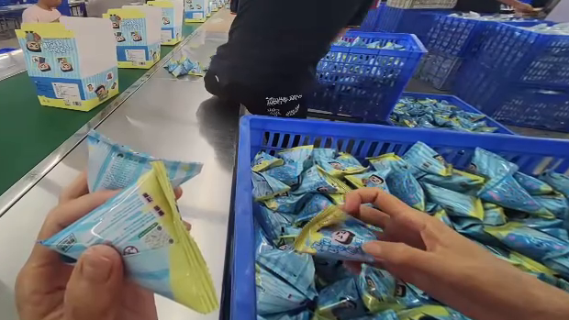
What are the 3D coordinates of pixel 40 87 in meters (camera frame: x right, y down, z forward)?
(-0.726, -0.259, 0.676)

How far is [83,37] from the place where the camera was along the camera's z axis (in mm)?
593

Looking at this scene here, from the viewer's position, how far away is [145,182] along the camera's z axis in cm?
13.5

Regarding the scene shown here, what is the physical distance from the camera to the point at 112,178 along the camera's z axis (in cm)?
15.4

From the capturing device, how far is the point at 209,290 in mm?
136

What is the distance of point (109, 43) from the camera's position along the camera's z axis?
0.699 meters

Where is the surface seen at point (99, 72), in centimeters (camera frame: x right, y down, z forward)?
(-52.9, -32.5, 71.4)

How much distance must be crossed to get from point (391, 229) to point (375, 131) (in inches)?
13.08

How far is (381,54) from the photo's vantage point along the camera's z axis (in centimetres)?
123.3

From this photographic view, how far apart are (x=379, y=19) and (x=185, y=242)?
4.266 metres

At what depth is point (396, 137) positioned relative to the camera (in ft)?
2.192

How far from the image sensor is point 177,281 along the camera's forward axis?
0.128m

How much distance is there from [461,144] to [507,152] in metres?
0.076

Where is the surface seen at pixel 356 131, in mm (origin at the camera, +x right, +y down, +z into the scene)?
(128, -77, 653)

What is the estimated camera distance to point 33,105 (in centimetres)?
80.5

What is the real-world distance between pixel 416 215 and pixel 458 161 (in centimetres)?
41.5

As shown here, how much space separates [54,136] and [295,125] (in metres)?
0.753
